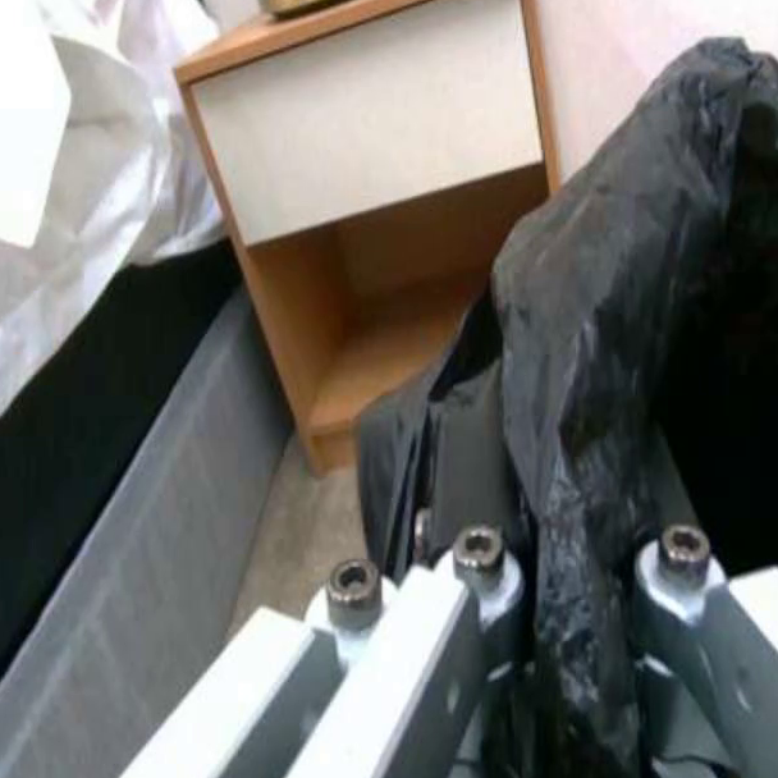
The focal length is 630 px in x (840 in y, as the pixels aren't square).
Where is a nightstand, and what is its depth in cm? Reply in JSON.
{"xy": [375, 128], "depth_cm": 68.8}
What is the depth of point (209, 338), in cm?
80.0
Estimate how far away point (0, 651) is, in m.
0.46
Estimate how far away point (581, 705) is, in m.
0.09
